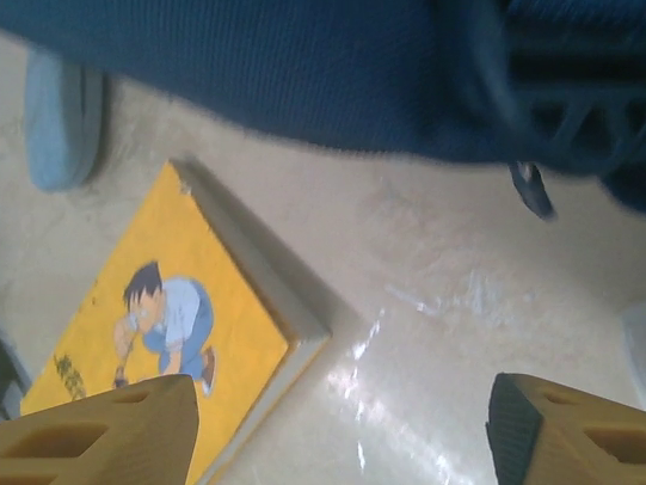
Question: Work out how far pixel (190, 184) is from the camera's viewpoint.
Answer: I'd say 26.6 cm.

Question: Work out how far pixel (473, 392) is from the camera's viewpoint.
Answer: I'd say 17.7 cm.

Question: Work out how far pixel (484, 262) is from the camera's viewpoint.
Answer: I'd say 17.9 cm.

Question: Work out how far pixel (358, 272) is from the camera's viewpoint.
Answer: I'd say 21.0 cm.

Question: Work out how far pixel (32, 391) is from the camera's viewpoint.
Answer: I'd say 32.7 cm.

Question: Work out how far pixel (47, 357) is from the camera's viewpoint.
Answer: I'd say 34.5 cm.

